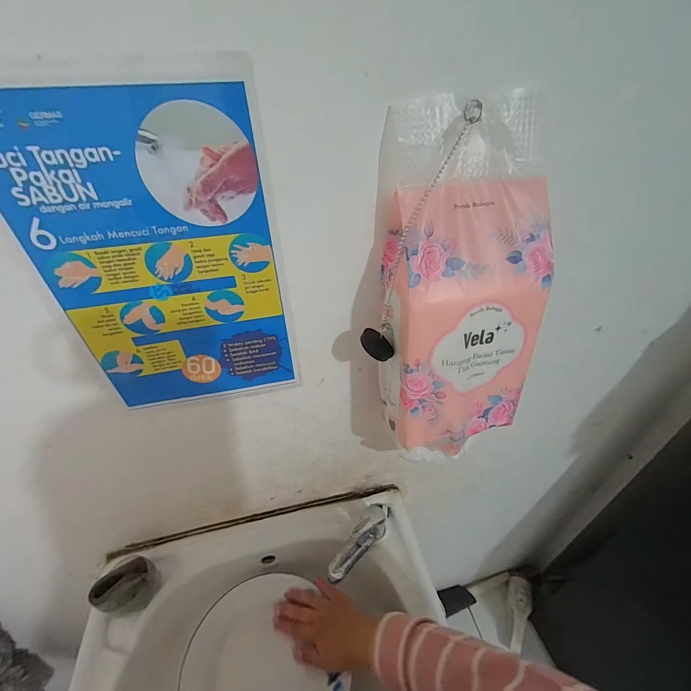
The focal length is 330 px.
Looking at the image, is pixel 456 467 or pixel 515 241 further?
pixel 456 467

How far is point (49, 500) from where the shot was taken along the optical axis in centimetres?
43.4

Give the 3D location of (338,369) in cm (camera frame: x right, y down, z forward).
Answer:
(-0.9, 3.0, 41.6)

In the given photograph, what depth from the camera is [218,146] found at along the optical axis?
0.25 m

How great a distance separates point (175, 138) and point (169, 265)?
3.97 inches

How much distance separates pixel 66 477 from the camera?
420 mm

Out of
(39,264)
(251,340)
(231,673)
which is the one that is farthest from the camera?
(231,673)

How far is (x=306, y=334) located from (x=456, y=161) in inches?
8.65

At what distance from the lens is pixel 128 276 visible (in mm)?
288

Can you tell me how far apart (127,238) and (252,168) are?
0.12 metres

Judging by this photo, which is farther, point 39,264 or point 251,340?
point 251,340

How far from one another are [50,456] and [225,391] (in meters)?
0.21

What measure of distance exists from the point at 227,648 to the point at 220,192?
0.63 meters

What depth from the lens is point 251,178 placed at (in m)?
0.27

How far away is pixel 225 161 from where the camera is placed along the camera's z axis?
25.6cm

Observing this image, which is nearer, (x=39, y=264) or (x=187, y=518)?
(x=39, y=264)

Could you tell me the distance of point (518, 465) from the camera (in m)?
0.95

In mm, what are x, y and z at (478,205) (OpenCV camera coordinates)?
(118, -124, 291)

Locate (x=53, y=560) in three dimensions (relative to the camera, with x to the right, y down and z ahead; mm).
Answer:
(-461, 341, 522)

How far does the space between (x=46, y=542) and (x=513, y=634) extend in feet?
4.46

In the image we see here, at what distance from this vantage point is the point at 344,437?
50.1cm

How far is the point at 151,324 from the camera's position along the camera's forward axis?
32.0 centimetres

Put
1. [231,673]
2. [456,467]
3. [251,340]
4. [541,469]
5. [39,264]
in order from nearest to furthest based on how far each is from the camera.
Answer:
[39,264], [251,340], [231,673], [541,469], [456,467]
